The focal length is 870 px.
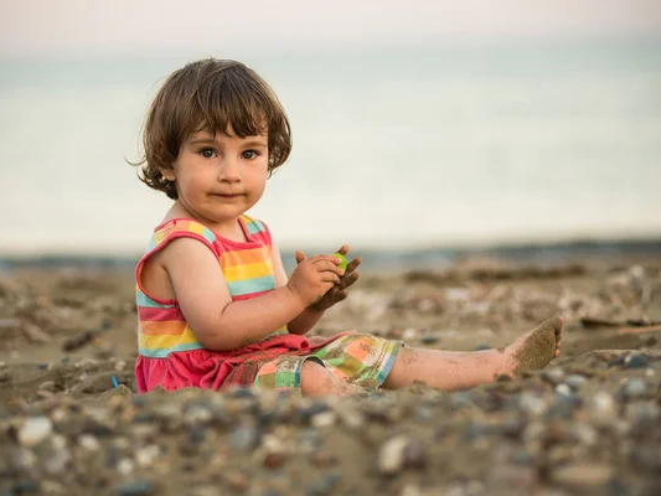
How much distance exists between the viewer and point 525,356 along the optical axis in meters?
3.93

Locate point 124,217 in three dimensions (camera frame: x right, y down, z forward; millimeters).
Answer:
(-2887, -426, 12224)

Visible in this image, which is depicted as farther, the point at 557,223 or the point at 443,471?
the point at 557,223

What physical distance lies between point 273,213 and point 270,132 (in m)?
8.20

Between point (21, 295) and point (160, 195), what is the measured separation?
6.89 metres

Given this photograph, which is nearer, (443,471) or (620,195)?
(443,471)

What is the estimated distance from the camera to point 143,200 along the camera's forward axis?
1301 centimetres

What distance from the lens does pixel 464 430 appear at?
271 cm

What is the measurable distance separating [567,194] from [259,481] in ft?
35.5

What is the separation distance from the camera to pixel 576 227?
1131 centimetres

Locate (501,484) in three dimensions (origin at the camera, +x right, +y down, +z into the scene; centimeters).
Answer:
(47, 65, 242)

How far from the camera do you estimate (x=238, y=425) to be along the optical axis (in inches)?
114

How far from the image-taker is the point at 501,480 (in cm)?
243

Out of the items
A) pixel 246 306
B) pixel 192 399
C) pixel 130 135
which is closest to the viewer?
pixel 192 399

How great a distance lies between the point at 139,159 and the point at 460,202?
8.85 m

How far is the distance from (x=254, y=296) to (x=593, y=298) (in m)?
3.40

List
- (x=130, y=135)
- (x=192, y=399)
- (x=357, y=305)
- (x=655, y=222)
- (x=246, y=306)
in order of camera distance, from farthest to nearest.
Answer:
(x=130, y=135), (x=655, y=222), (x=357, y=305), (x=246, y=306), (x=192, y=399)

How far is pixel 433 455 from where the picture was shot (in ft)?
8.53

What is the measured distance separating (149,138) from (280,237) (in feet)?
23.9

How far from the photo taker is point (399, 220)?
39.5 feet

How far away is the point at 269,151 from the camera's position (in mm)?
4367

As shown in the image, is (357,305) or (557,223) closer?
(357,305)

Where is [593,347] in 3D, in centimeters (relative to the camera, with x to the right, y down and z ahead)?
(143, 54, 479)
